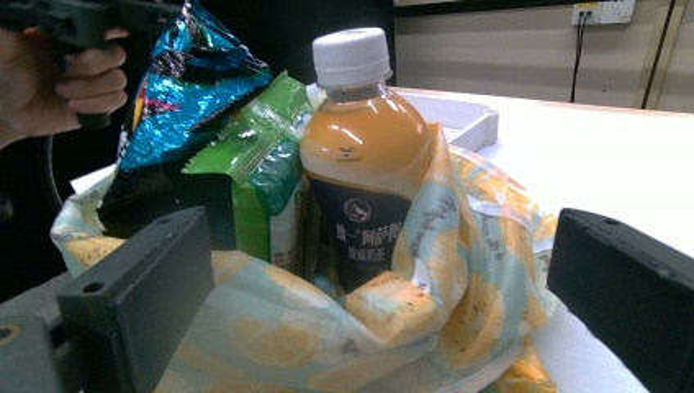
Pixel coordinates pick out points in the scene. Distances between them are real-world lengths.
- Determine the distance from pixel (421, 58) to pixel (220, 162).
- 1733 mm
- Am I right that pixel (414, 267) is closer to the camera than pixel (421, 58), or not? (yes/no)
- yes
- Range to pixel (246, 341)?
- 117 mm
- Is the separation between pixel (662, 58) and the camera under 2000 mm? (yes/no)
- yes
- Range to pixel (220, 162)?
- 137 mm
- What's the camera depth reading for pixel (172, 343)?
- 70 mm
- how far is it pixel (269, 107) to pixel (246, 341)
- 105 mm
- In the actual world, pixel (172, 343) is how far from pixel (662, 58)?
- 1626 mm
